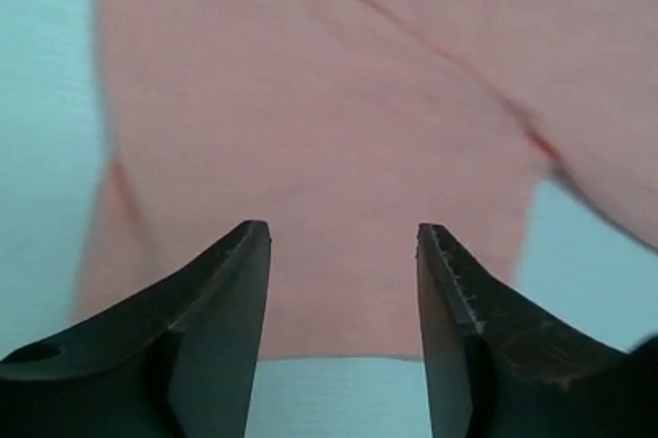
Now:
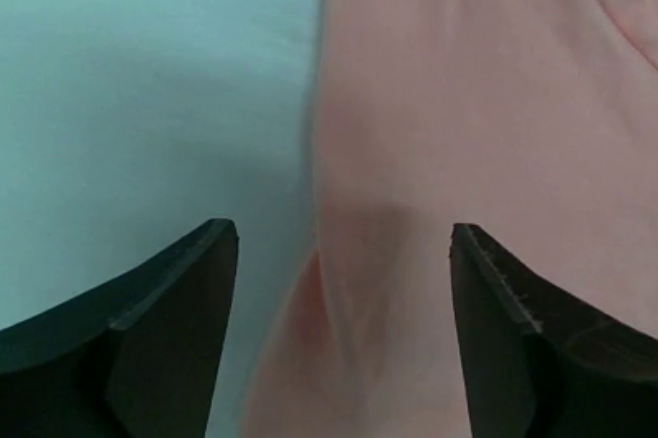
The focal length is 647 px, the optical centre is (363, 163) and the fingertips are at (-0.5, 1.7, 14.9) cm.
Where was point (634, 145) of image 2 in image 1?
[343, 45]
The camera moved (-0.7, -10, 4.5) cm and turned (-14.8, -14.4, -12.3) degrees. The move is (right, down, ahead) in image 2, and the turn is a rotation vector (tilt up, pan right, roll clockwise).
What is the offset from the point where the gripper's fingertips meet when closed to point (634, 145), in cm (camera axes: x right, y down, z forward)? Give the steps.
In image 1: (343, 45)
Lens distortion: small
With the camera's turn undone = (343, 45) rotated by (14.8, 14.4, 12.3) degrees = (562, -130)
Disparity in y = -130 - 145 = -275 px
Pixels from centre = -130 - 163 = -293 px
Depth = (focal length * move down - pixels from centre * move ahead) / disparity = (647 * (-10) - (-293) * 4.5) / (-275) = (-6470 - (-1318.5)) / (-275) = -5151.5 / (-275) = 18.7 cm
Right of the camera = (x - centre x) * depth / focal length = (634 - 363) * 18.7 / 647 = 7.8 cm
Down from the camera = (y - centre y) * depth / focal length = (145 - 163) * 18.7 / 647 = -0.5 cm
From the fingertips = (right, down, depth) - fingertips = (7.8, -0.5, 18.7) - (-0.5, 1.7, 14.9) = (8.3, -2.2, 3.8) cm
Between the fingers? no
